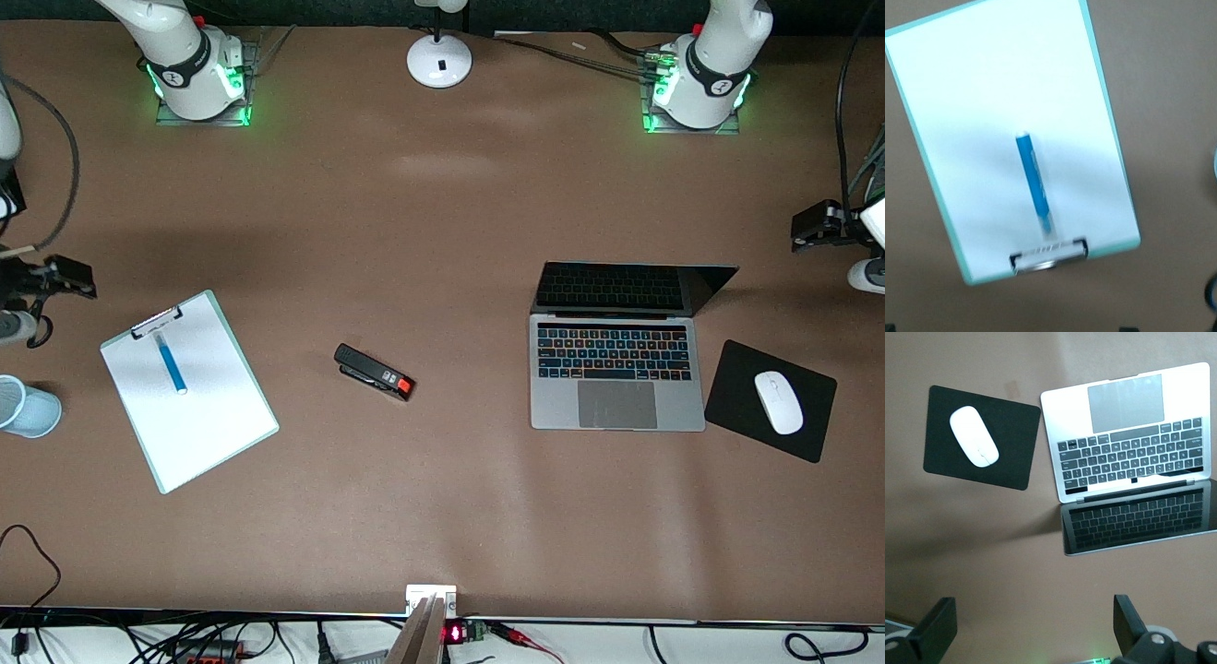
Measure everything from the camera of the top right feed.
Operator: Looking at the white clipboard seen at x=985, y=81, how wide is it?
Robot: My estimate is 0.221 metres.
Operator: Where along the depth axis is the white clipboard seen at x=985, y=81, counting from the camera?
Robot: It's about 0.413 metres away.
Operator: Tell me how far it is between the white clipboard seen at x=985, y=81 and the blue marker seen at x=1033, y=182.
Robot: My estimate is 0.122 metres.
